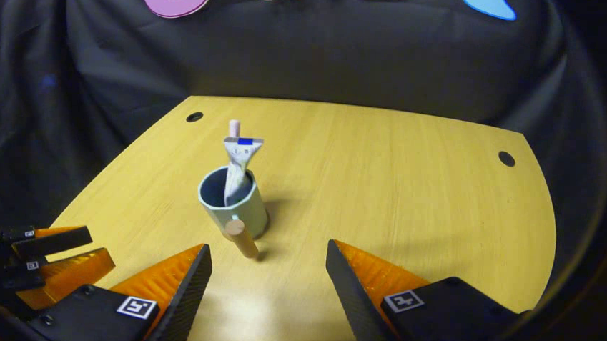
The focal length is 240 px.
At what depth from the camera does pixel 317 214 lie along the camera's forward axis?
0.378m

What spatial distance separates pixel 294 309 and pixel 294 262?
8.3cm

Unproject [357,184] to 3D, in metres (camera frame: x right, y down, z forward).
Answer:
(0.101, 0.030, 0.420)

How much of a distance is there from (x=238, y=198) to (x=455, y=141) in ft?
1.681

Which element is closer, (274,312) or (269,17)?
(274,312)

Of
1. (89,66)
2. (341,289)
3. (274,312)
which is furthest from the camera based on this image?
(89,66)

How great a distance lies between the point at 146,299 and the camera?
6.9 cm

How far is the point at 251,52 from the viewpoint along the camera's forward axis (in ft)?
1.747

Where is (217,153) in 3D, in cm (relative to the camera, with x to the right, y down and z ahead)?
(-20.0, -4.4, 50.9)

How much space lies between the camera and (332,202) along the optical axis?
393 millimetres

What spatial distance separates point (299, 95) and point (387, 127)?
26.9cm

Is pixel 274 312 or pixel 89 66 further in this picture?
pixel 89 66

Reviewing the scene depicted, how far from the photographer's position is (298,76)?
573 mm

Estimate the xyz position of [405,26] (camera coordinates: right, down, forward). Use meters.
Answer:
(0.255, -0.361, 0.393)

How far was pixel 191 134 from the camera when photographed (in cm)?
57.5

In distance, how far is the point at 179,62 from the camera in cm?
56.9

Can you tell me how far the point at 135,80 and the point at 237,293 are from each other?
0.836m

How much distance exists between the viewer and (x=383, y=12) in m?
0.377

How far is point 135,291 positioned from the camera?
0.235 feet

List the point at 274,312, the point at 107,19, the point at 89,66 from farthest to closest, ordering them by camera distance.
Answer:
the point at 89,66 → the point at 107,19 → the point at 274,312

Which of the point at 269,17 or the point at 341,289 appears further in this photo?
the point at 269,17

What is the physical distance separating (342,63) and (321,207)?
1.318ft

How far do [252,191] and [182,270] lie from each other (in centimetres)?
17.6
